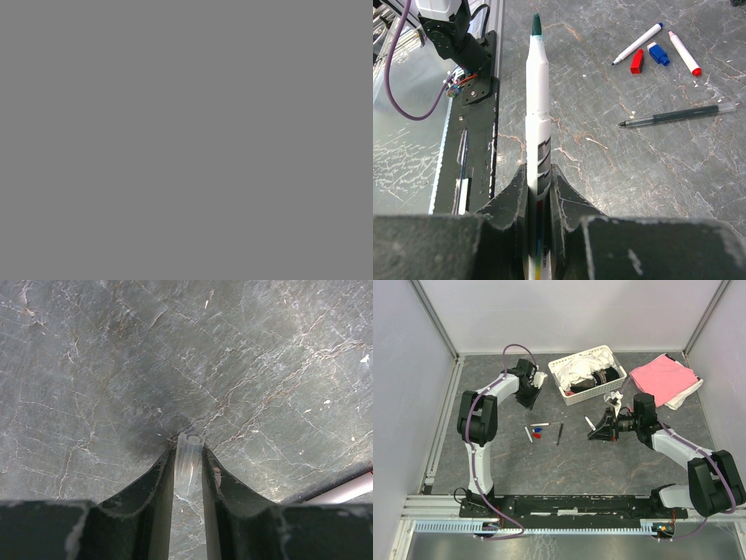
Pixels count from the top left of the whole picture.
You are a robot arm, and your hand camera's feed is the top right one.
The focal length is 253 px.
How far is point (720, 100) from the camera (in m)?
0.269
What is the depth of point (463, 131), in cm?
45.8
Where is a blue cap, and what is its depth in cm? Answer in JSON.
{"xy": [659, 55], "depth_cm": 31.8}
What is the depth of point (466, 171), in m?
0.412
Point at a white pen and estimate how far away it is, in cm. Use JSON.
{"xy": [537, 99], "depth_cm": 9.2}
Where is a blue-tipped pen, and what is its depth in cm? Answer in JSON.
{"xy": [638, 44], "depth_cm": 35.0}
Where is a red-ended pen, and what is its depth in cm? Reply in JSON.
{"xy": [683, 53], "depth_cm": 30.6}
